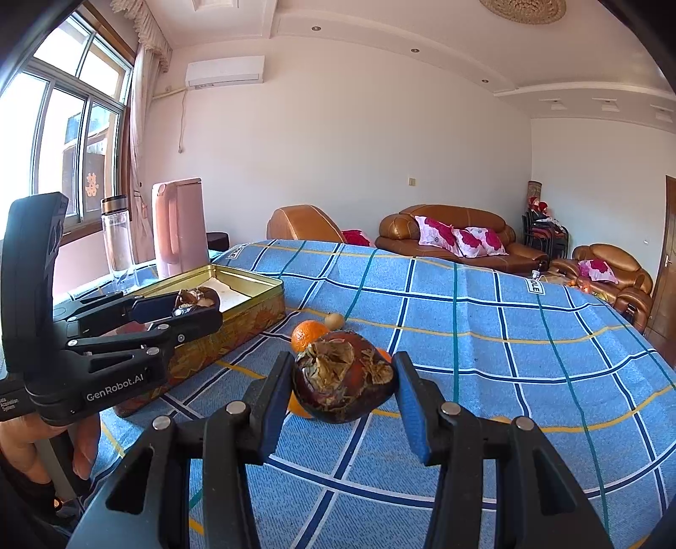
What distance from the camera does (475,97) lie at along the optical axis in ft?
8.330

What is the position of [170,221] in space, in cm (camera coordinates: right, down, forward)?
(-33.4, -13.6, 41.6)

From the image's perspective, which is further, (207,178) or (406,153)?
(406,153)

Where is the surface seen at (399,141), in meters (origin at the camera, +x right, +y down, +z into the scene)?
(0.664, -1.696, 2.555)

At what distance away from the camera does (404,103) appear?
2.390m

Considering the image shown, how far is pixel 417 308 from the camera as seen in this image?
0.382 meters

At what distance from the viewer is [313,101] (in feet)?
7.018

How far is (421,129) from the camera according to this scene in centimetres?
255.5

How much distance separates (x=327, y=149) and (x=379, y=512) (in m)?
2.776

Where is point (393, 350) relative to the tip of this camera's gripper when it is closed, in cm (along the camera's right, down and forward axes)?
(6.1, 3.5, 17.1)

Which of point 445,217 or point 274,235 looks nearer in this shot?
point 274,235

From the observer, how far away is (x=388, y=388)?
101 mm

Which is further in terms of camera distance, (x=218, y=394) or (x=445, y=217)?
(x=445, y=217)

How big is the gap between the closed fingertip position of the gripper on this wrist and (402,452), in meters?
0.105

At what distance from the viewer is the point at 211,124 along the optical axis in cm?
193.3

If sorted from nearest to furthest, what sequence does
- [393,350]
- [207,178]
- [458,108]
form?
[393,350] → [207,178] → [458,108]

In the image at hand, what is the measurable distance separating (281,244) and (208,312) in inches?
16.22

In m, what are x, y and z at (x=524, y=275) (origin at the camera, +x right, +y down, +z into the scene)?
(2.087, -0.171, 2.408)

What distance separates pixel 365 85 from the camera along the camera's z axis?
219.8cm

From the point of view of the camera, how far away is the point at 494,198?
3162 mm

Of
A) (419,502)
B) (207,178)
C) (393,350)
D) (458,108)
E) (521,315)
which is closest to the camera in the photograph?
(419,502)

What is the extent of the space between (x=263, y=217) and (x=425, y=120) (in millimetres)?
2230

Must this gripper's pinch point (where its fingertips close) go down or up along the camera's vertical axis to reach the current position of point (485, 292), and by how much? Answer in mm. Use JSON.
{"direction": "up", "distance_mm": 34}

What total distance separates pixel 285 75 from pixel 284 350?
2.846 meters

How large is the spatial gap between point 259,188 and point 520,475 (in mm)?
2680

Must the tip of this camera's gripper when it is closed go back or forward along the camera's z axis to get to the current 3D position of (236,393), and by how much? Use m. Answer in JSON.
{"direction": "forward", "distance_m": 0.093}

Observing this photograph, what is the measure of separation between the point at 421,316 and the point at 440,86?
3.543 meters
